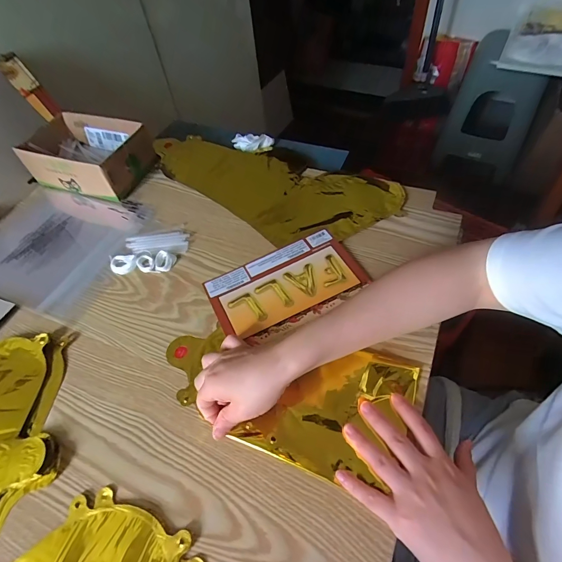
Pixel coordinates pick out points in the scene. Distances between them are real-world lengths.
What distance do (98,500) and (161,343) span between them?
165 mm

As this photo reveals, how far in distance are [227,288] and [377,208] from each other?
259 millimetres

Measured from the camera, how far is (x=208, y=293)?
453 mm

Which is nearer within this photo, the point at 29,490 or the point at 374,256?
the point at 29,490

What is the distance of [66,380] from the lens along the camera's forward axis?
39.6 centimetres

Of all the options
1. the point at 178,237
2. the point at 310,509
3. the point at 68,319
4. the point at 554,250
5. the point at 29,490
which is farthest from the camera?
the point at 178,237

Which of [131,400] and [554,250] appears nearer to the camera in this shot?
[554,250]

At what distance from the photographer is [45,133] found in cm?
65.9

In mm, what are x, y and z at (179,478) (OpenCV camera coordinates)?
(-96, 189, 323)

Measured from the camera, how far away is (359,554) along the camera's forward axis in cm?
27.4

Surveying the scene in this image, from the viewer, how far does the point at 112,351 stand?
413mm

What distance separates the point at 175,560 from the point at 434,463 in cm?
23.6

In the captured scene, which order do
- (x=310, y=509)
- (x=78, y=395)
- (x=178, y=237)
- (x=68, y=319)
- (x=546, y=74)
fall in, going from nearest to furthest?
(x=310, y=509) → (x=78, y=395) → (x=68, y=319) → (x=178, y=237) → (x=546, y=74)

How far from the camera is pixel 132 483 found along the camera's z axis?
12.77 inches

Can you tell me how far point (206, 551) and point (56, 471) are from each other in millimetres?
172

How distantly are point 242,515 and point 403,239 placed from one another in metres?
0.386

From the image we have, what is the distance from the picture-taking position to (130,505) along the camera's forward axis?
31.1 centimetres

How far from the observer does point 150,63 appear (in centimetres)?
103.4

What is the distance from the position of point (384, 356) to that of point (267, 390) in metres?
0.146

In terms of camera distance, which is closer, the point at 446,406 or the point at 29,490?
the point at 29,490

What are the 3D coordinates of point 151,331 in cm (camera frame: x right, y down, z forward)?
(-16.0, 6.4, 42.6)

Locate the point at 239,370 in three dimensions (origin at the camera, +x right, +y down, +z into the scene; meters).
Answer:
(-0.038, 0.082, 0.311)

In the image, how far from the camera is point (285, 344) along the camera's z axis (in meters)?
0.311
